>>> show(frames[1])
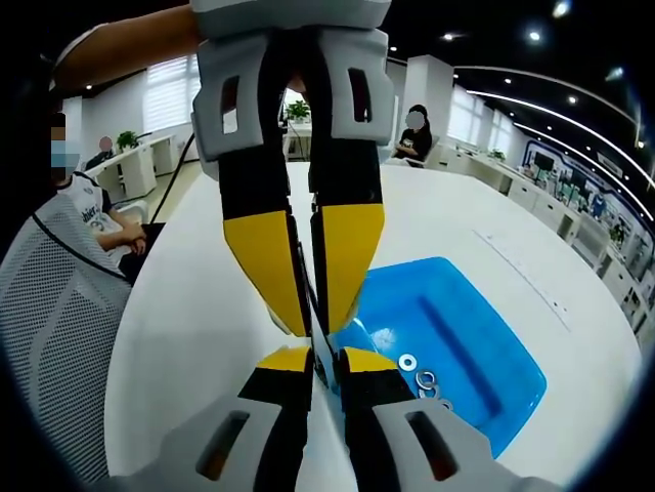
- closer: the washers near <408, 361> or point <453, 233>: washers near <408, 361>
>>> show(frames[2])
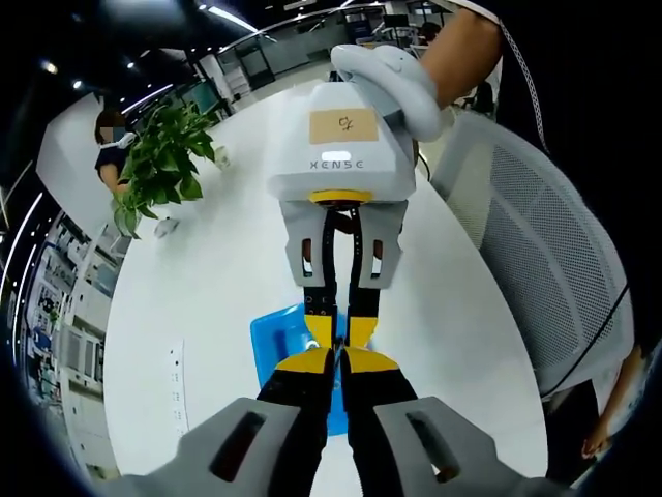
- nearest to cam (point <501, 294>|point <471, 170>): point <501, 294>
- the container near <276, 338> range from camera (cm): 29.9
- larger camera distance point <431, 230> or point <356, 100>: point <431, 230>
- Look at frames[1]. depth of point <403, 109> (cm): 337.5
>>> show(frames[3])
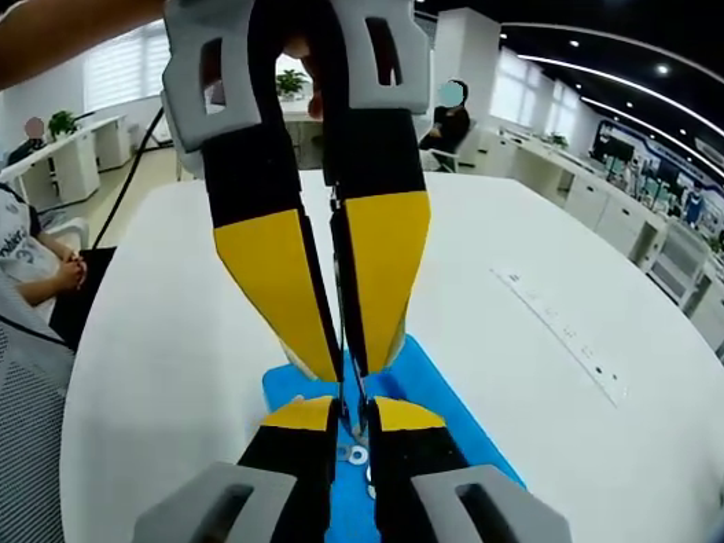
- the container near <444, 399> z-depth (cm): 19.6
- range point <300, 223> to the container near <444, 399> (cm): 18.6
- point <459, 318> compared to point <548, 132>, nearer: point <459, 318>
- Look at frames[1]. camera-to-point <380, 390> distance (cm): 6.5
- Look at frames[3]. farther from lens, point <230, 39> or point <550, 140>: point <550, 140>
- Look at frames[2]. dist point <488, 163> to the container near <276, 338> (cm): 43.7
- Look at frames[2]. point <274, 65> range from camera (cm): 410.9
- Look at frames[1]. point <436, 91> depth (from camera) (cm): 296.7
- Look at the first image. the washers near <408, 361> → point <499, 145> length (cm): 670.4
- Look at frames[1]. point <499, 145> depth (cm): 402.5
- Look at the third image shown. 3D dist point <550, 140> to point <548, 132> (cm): 74.5
